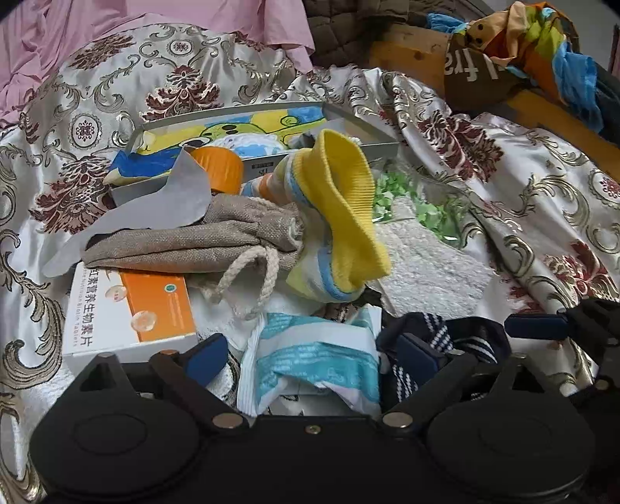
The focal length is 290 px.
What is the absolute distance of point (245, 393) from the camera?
132 millimetres

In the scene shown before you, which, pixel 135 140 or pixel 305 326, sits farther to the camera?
pixel 135 140

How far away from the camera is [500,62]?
1.143 feet

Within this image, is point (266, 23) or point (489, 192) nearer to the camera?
point (489, 192)

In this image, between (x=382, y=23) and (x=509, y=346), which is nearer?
(x=509, y=346)

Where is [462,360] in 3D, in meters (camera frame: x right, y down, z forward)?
(0.053, 0.033, 0.090)

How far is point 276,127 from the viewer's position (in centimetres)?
45.5

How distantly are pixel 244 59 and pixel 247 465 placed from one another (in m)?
0.686

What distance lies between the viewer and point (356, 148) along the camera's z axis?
163 millimetres

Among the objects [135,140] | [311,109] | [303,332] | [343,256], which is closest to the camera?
[303,332]

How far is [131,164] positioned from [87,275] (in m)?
0.229

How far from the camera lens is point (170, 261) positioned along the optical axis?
14.9 cm

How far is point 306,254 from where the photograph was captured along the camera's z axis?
0.556 feet

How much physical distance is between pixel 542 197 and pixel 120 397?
44.1 centimetres

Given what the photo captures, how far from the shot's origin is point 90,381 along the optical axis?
0.069 metres

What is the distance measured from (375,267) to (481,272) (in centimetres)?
8.4

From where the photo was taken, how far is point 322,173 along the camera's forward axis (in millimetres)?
146

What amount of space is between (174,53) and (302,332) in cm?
63.6

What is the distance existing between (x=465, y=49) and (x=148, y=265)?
0.622 metres

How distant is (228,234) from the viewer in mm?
152

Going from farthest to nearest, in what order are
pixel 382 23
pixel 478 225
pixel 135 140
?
pixel 382 23, pixel 135 140, pixel 478 225

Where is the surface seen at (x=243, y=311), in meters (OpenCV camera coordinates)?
(-0.043, 0.027, 0.172)

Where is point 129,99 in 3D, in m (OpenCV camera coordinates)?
(-0.334, -0.304, 0.379)
